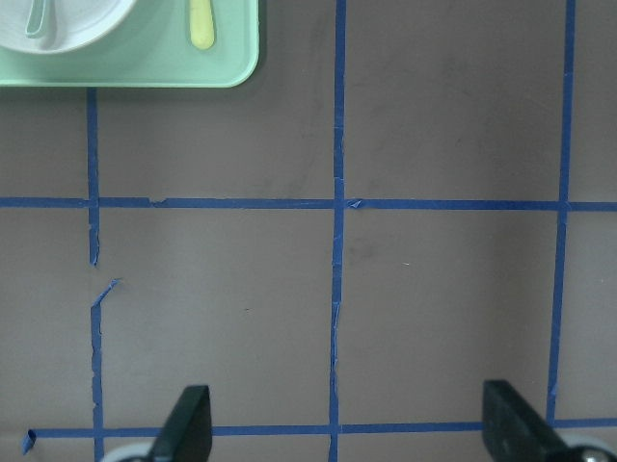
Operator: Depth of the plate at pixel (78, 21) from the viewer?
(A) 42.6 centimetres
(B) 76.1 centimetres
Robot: A
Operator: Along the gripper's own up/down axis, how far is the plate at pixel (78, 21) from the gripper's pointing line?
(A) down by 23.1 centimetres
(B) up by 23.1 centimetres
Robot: B
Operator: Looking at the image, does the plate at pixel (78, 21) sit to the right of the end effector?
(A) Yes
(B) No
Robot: B
